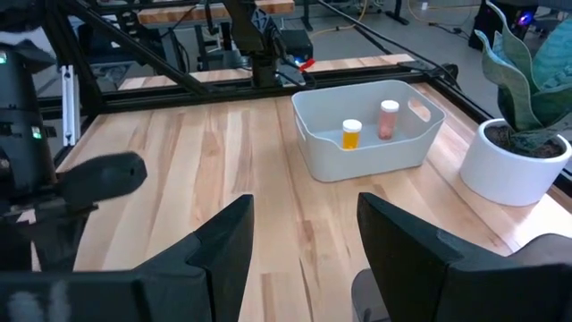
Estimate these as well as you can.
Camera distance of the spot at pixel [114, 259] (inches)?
Roughly 13.0 in.
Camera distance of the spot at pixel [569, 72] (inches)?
Roughly 12.0 in.
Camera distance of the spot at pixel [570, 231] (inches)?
Roughly 13.0 in.
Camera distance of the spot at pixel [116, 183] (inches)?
Roughly 8.8 in.
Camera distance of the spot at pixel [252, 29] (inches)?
Roughly 20.5 in.
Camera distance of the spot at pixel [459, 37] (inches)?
Roughly 139.2 in.
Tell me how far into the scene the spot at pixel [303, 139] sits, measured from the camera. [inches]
The camera is 16.4 in from the spot at pixel [303, 139].
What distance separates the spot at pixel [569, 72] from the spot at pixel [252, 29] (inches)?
About 17.4 in, straight-line.
